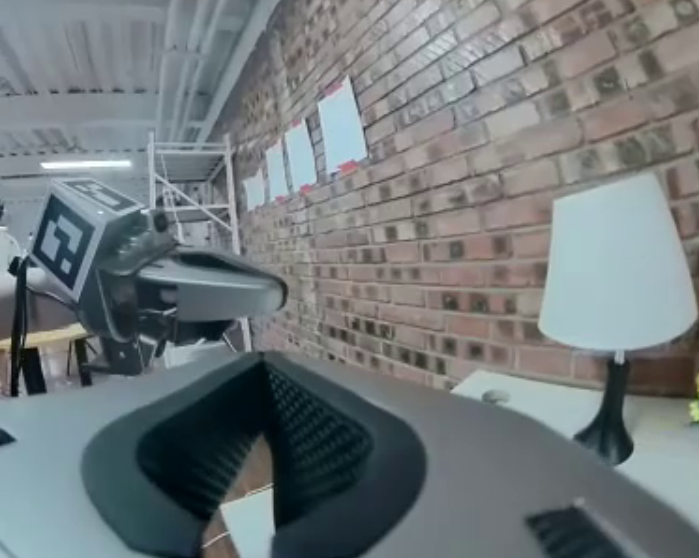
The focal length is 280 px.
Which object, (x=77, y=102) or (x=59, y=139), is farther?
(x=59, y=139)

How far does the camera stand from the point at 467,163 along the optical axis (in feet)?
2.004

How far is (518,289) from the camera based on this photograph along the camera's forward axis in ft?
1.952

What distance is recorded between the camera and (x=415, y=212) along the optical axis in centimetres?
75.6

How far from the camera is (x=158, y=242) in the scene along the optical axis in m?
0.191

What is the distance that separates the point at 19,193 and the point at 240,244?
4.198 metres

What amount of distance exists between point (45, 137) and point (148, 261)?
14.557ft

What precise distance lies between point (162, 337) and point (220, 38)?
2.358 metres

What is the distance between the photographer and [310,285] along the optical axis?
1240 mm

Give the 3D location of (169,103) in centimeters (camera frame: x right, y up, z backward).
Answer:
(-162.4, 159.8, -190.4)

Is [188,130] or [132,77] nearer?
[132,77]

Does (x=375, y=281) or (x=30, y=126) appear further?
(x=30, y=126)

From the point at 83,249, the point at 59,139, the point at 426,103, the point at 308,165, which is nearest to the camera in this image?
the point at 83,249

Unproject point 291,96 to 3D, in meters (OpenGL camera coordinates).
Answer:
(-0.228, 0.817, -1.076)

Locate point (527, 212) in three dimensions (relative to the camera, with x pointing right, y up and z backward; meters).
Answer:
(0.361, 0.114, -0.544)

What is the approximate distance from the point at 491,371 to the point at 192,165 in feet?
7.415

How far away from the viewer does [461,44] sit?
512 mm

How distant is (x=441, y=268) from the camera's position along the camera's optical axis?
0.733 meters

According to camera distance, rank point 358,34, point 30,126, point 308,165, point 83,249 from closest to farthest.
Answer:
1. point 83,249
2. point 358,34
3. point 308,165
4. point 30,126

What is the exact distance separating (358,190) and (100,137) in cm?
395.6

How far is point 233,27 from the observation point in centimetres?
127.1

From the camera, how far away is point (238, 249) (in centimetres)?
187.3

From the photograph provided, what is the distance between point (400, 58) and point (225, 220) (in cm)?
174.1
